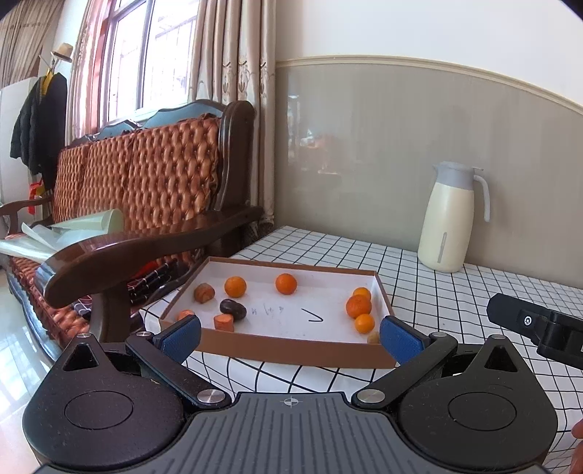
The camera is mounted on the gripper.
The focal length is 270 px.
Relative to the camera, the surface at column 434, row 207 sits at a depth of 0.60 meters.
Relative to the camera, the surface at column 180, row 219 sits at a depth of 0.78 meters.
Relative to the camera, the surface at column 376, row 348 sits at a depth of 0.32 meters.
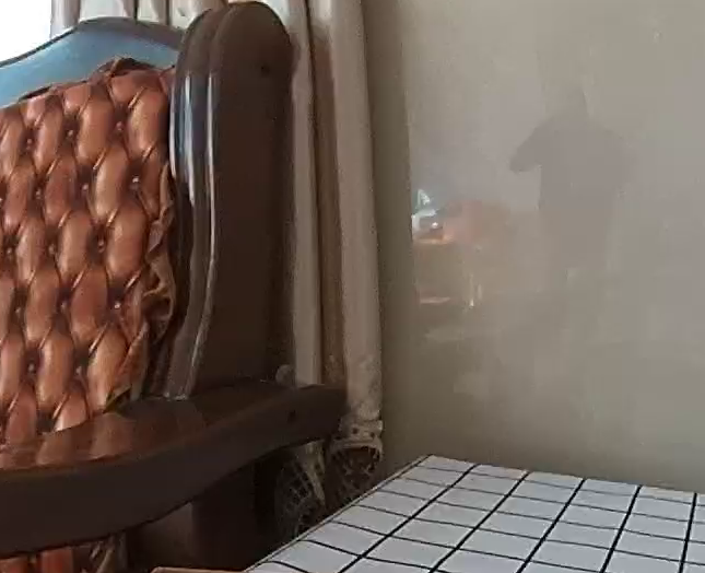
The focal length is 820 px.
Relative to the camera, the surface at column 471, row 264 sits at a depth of 0.72 meters.
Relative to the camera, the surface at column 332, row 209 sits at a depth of 0.72 meters.
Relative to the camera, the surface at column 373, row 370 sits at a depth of 0.73 meters.
